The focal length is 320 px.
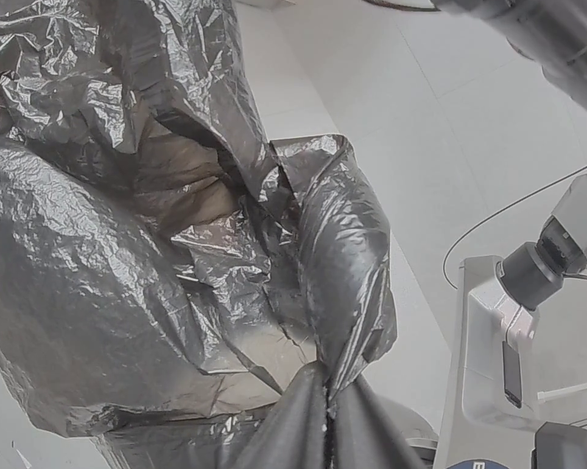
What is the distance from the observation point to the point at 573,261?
31.1 cm

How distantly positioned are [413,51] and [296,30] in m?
0.473

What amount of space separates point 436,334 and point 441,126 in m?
0.908

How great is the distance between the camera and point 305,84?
3.715 feet

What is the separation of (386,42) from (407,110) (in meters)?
0.253

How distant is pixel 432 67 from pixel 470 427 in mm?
1051

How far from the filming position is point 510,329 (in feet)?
1.154

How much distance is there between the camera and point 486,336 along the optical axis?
0.333m

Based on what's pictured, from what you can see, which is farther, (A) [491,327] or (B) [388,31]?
(B) [388,31]

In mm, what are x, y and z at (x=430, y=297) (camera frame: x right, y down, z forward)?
(602, 286, 1315)

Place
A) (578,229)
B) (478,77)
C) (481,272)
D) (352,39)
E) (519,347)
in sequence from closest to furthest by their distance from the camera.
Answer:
(578,229), (519,347), (481,272), (478,77), (352,39)

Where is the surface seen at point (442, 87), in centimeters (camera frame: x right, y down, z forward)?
(50.0, -49.5, 92.5)

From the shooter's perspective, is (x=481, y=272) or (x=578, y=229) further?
(x=481, y=272)

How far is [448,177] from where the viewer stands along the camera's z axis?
3.452ft

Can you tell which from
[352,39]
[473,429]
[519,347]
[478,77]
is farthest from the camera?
[352,39]

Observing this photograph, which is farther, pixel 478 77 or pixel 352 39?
pixel 352 39

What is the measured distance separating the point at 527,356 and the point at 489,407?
138 mm

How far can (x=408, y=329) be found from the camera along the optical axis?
3.856 ft

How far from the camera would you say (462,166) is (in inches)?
39.69

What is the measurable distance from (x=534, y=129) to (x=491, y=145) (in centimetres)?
15.9

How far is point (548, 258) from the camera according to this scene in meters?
0.340

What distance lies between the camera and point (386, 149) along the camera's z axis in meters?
1.128

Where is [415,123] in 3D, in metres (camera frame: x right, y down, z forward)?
(0.433, -0.393, 1.029)
